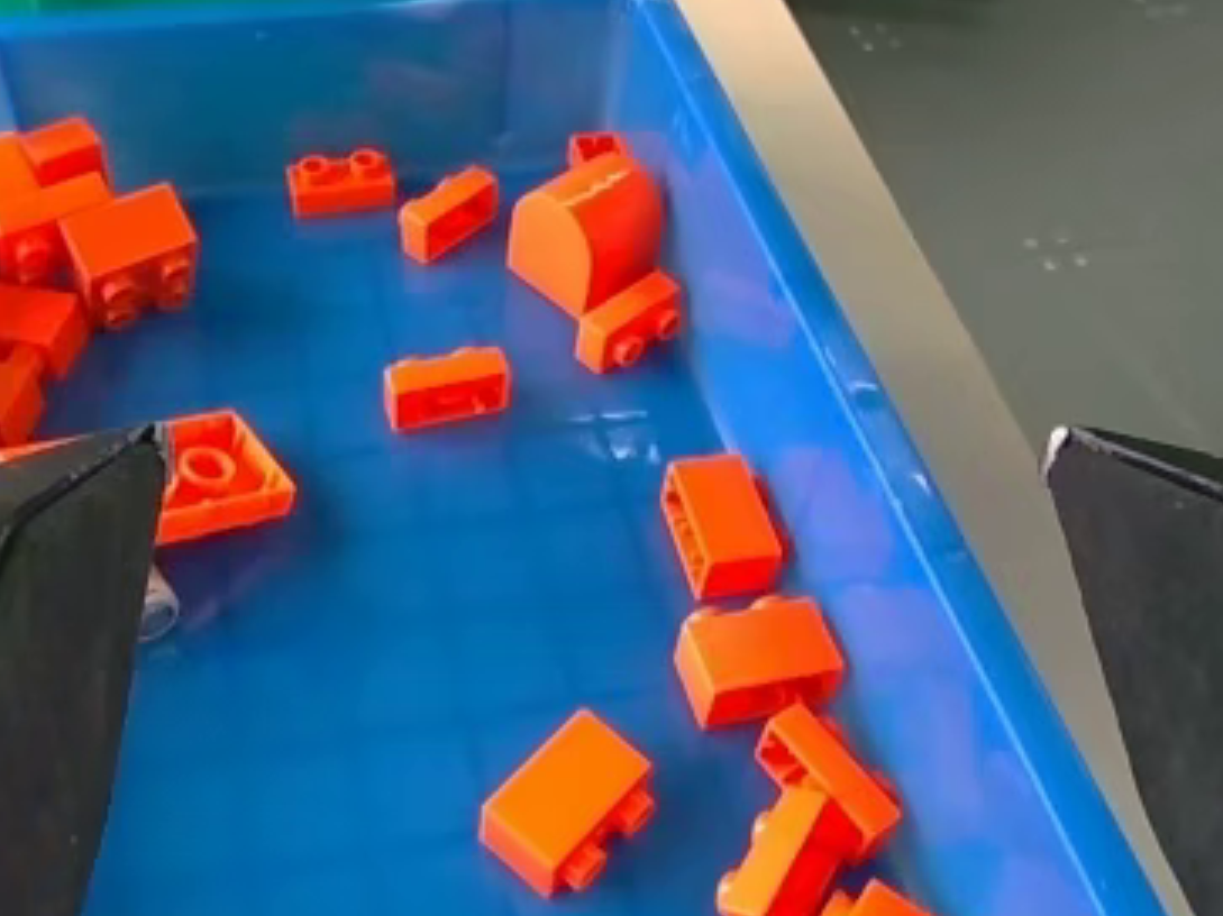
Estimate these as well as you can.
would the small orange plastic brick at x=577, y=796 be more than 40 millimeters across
no
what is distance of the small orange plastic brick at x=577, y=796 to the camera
25 centimeters
